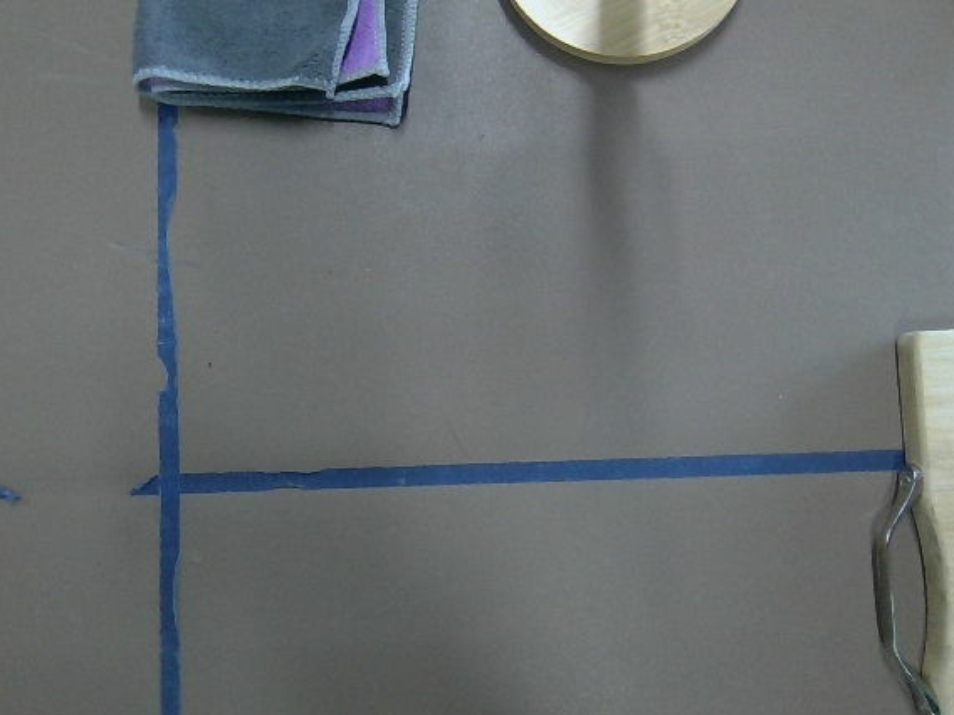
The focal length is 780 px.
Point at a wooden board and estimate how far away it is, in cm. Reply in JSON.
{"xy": [600, 15], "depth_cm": 37.4}
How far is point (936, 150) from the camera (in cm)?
38.0
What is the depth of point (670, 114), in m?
0.383
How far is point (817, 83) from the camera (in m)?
0.382
